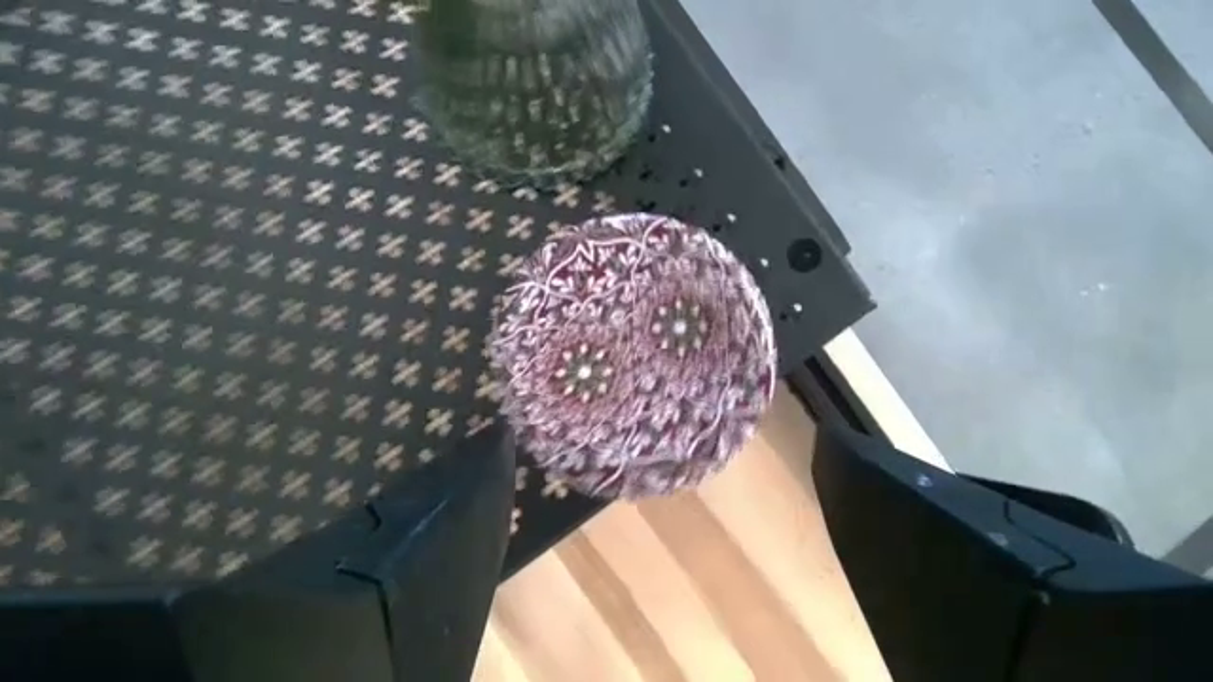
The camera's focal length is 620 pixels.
### Tell me the width of the grey-purple patterned cup in the real world. (in centimeters) Leave out the unit.
5.9

### Please tell me the depth of the grey-purple patterned cup as seen from the camera. (in centimeters) Leave out the unit.
13.1

